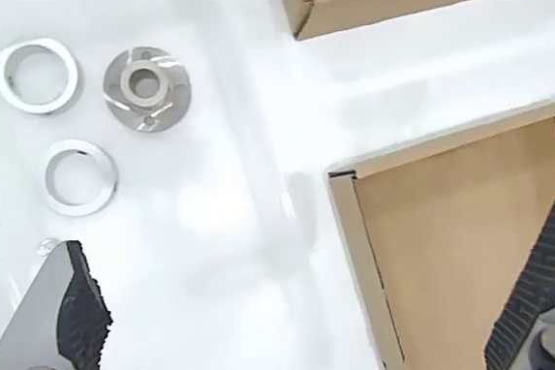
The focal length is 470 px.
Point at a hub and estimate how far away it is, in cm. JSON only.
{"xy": [148, 87], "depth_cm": 30.2}
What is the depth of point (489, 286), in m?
0.38
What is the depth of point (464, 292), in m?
0.38
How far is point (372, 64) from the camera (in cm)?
35.0
